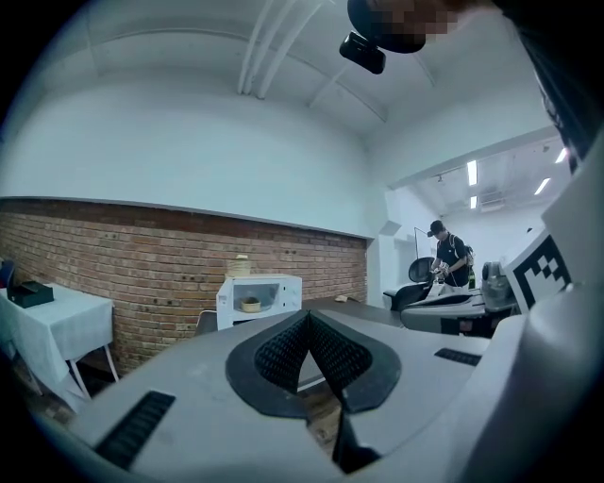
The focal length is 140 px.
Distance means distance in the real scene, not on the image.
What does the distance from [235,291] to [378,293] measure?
152.0 cm

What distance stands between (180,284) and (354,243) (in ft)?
5.513

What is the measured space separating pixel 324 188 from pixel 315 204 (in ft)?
0.712

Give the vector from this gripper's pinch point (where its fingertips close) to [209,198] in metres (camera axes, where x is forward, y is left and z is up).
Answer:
(0.688, 0.607, 0.328)

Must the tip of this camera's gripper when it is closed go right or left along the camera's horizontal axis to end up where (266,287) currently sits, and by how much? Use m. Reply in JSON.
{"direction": "left", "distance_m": 0.250}

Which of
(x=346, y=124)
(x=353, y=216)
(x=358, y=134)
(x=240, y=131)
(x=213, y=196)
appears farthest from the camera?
(x=358, y=134)

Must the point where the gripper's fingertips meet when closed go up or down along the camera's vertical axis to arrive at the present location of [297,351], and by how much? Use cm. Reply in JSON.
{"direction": "down", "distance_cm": 2.4}

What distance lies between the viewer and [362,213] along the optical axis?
1595mm

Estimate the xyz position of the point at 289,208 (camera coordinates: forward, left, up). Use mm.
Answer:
(1093, 113, 261)

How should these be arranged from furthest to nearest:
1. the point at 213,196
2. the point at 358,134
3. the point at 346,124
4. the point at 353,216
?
the point at 358,134, the point at 346,124, the point at 353,216, the point at 213,196

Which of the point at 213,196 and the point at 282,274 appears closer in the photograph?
the point at 213,196

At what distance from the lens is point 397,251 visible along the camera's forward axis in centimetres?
188.4

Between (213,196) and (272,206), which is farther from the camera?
(272,206)

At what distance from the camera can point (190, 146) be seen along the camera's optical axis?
73.3 cm

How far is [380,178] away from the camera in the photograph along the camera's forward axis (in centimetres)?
168.5

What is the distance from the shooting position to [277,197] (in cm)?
105.3

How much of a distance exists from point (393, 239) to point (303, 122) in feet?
6.081

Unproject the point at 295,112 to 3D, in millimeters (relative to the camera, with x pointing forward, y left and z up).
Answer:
(1274, 88, 1438)

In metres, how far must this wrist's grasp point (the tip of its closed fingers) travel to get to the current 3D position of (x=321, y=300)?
1.199

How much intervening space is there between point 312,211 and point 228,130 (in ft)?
3.192

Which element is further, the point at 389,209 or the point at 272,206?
the point at 389,209

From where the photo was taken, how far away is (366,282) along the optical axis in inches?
65.97

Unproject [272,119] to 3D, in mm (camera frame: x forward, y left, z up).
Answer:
(1109, 302, 1175)

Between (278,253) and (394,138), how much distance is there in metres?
2.083

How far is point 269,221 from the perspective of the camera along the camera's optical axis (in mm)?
1038

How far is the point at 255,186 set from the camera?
96.7 centimetres

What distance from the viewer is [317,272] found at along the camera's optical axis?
131.5 centimetres
